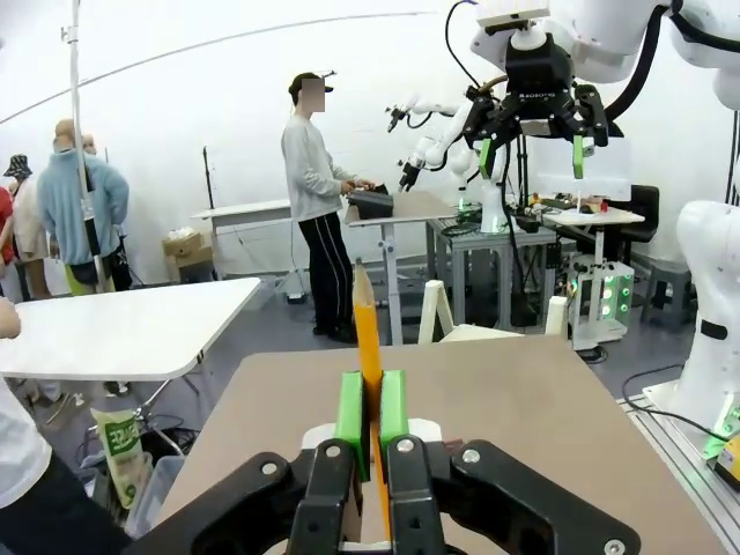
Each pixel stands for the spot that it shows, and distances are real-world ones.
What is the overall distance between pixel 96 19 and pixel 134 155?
69.91 inches

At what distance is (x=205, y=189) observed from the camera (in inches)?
153.03

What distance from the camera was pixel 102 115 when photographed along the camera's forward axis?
3596mm

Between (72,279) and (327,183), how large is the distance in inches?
68.68

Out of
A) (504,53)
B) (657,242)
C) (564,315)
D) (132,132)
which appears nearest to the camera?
(504,53)

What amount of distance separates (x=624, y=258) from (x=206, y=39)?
427.7 cm

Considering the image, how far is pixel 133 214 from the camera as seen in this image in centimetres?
394.3

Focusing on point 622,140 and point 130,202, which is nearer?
point 622,140

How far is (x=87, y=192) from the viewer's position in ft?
4.825

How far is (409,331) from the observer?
9.276 feet

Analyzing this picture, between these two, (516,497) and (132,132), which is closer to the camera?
(516,497)

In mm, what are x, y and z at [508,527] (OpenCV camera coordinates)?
(34, 59, 88)

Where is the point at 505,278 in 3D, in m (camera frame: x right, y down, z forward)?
(0.777, -0.044, 2.347)

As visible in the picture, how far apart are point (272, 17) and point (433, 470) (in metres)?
4.329

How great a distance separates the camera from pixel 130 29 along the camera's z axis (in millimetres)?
3330

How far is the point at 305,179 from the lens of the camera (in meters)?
2.339

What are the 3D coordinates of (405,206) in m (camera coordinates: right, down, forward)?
(0.200, -0.473, 2.468)

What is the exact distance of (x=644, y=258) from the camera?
326.4cm

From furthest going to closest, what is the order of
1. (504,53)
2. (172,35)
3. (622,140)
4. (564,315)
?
(172,35) > (622,140) > (564,315) > (504,53)

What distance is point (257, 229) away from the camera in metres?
3.815

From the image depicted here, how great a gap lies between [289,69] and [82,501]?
12.609ft

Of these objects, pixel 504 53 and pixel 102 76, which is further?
pixel 102 76

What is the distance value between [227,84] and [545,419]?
407.8 cm
